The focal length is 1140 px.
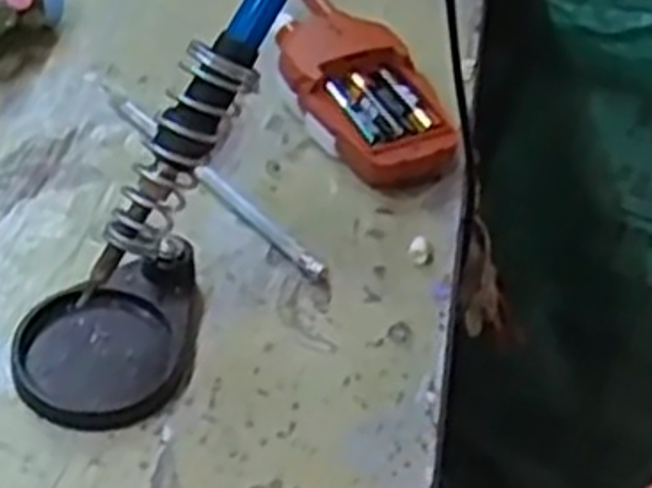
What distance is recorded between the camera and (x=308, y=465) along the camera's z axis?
432 millimetres

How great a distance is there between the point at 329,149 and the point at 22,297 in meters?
0.166

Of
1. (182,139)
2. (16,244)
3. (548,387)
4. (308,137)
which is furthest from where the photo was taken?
(548,387)

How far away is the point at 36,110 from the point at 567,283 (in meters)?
0.474

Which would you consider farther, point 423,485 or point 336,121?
point 336,121

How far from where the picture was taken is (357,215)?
1.748ft

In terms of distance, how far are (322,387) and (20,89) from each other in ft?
0.788

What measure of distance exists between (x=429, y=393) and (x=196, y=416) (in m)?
0.094

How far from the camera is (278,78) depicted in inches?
22.53

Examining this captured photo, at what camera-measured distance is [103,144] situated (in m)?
0.545

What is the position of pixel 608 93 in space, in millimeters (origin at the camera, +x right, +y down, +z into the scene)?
(204, -109, 829)

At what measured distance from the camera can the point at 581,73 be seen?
821mm

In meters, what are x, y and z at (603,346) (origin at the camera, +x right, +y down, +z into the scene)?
(0.215, 0.080, 0.893)

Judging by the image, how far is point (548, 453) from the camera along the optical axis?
947 mm

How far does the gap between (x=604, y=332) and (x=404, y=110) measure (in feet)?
1.327

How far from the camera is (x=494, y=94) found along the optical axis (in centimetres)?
84.0

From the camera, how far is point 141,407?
1.447 ft

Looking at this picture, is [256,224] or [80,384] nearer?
[80,384]

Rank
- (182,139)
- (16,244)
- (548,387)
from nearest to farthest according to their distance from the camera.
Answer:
(182,139)
(16,244)
(548,387)

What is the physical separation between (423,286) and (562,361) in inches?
16.73

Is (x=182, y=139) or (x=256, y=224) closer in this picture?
(x=182, y=139)

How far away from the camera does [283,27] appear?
0.588 metres

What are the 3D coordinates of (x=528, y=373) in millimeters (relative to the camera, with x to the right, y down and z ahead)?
(159, 102, 901)
